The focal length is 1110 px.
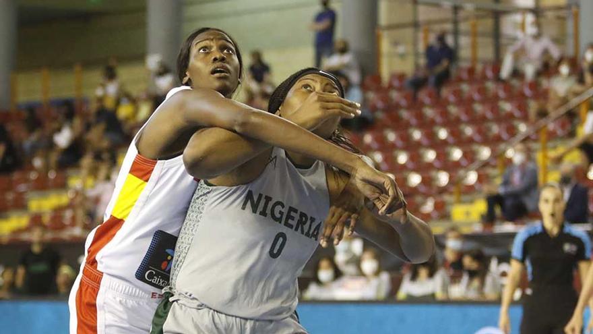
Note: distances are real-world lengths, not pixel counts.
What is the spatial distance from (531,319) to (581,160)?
536cm

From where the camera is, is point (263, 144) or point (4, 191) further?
point (4, 191)

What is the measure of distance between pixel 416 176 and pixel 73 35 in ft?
53.6

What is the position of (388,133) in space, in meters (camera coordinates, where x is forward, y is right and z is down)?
(17.47, 1.45, -0.52)

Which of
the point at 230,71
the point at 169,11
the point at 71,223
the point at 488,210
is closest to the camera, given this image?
the point at 230,71

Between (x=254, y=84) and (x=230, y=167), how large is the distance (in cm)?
1587

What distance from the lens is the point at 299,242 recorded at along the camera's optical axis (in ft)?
11.7

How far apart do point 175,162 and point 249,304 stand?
0.89m

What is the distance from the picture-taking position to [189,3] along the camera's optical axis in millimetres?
26703

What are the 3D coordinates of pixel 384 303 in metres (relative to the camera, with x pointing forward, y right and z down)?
(9.48, 0.75, 1.17)

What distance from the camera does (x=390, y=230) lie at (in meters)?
3.81

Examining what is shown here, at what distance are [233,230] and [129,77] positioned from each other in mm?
24199

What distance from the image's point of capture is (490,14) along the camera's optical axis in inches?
870

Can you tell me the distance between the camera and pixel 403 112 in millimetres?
17984

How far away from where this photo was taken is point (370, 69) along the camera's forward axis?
19844mm

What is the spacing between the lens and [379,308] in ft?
31.3

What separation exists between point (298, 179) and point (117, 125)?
55.1ft

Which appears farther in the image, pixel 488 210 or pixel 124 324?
pixel 488 210

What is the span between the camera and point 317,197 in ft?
11.8

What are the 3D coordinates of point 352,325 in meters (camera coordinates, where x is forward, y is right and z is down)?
(9.66, 0.49, 1.38)

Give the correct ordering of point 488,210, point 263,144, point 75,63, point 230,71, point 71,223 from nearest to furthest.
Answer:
point 263,144, point 230,71, point 488,210, point 71,223, point 75,63

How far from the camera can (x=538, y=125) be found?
1429 centimetres

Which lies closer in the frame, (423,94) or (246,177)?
(246,177)
